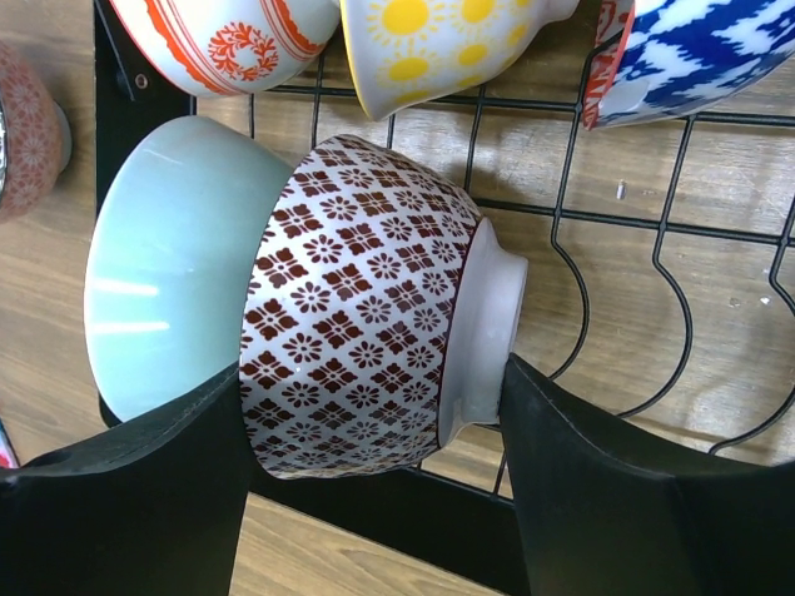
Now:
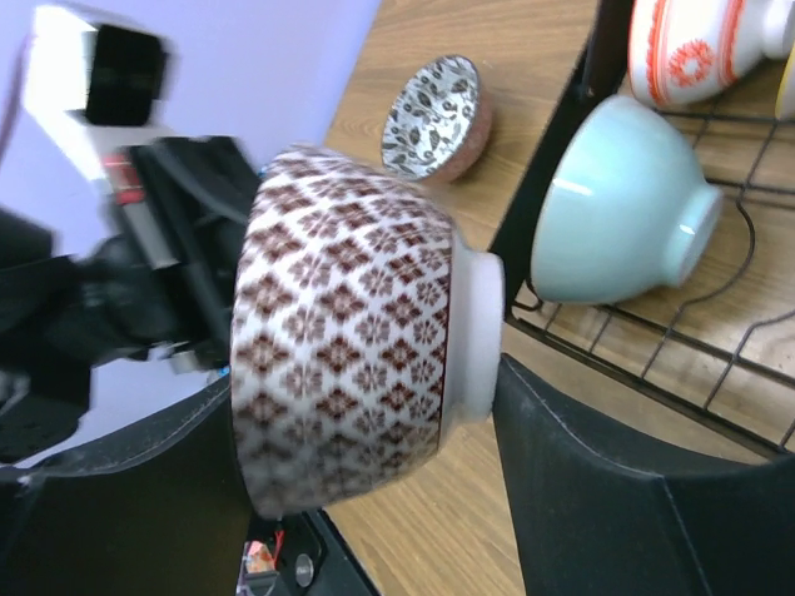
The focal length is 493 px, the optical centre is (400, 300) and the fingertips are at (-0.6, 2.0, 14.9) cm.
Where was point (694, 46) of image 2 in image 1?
[234, 33]
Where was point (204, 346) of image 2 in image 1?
out of view
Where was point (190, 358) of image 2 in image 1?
out of view
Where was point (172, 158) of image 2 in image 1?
out of view
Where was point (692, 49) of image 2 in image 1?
[235, 36]
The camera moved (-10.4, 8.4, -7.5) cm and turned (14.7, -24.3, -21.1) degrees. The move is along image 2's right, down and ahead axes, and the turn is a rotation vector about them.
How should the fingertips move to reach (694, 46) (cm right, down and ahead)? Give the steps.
Same point in image 1: (234, 33)
Lens distortion: small
With the camera's turn undone = (234, 33) rotated by (-14.7, 24.3, 21.1) degrees = (524, 181)
Shift in x = 524 − 694 = -170 px
Pixels from centre = 524 − 400 = 124 px
Depth = (focal length × move right − pixels from centre × move ahead) ÷ shift = (493 × (-10.4) − 124 × (-7.5)) ÷ (-170) = (-5127.2 − (-930)) ÷ (-170) = -4197.2 ÷ (-170) = 24.7 cm
Right of the camera ≈ 15.0 cm
Down from the camera ≈ -12.9 cm
Offset = (right, down, depth) − fingertips = (15.0, -12.9, 24.7) − (-0.6, 2.0, 14.9) = (15.6, -14.9, 9.8) cm
Would closing now pinch that exact spot? no
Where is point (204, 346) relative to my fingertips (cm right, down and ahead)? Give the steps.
Same point in image 1: out of view, so can't triangulate
Estimated depth ≈ 21.1 cm
Right of the camera = (x − centre x) × depth ÷ focal length = (204 − 400) × 21.1 ÷ 493 = -8.4 cm
Down from the camera = (y − centre y) × depth ÷ focal length = (346 − 300) × 21.1 ÷ 493 = 2.0 cm
Offset = (right, down, depth) − fingertips = (-8.4, 2.0, 21.1) − (-0.6, 2.0, 14.9) = (-7.8, 0.0, 6.2) cm
Would closing now pinch that exact spot? no
